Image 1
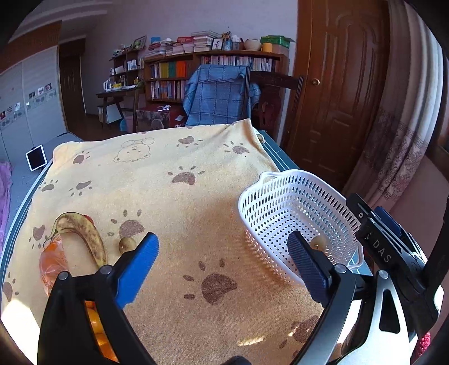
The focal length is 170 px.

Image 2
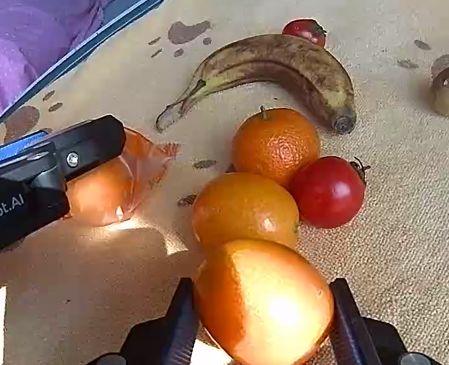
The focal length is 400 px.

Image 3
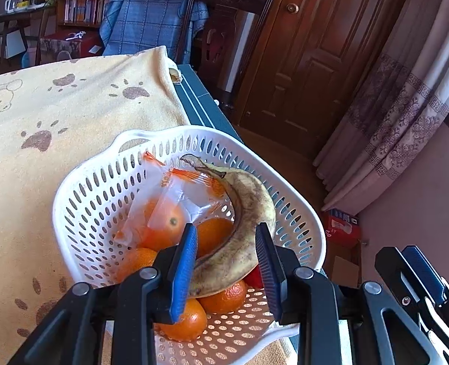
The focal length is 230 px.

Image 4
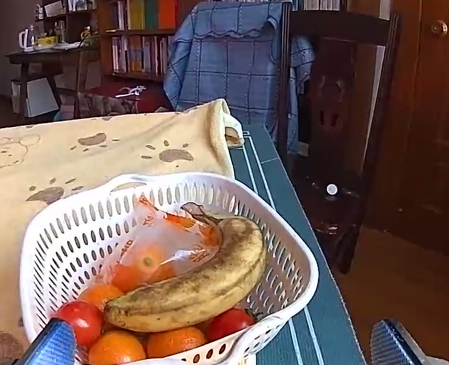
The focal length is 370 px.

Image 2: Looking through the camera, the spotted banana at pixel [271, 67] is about 23.1 centimetres away.
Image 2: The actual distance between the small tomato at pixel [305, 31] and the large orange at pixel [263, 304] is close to 19.8 centimetres.
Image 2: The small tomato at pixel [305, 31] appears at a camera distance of 24.1 centimetres.
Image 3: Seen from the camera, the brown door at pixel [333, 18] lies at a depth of 98.7 centimetres.
